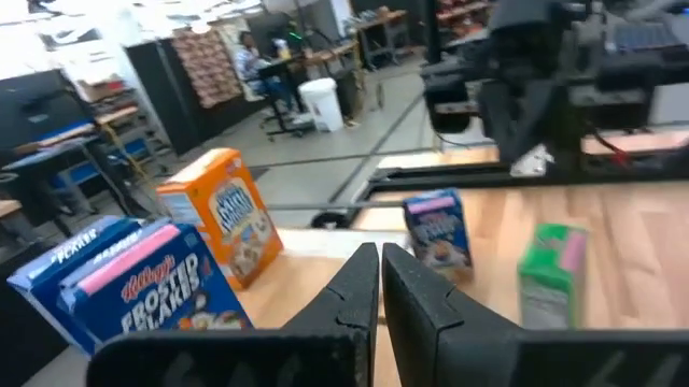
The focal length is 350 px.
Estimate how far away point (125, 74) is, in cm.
433.9
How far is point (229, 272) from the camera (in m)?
0.33
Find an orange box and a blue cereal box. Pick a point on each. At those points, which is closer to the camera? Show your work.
Orange box: pixel (209, 194), depth ≈ 31.1 cm
Blue cereal box: pixel (434, 213), depth ≈ 42.6 cm
Compare the depths: 31.1 < 42.6
Closer to the camera: orange box
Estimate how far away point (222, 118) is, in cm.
536.6
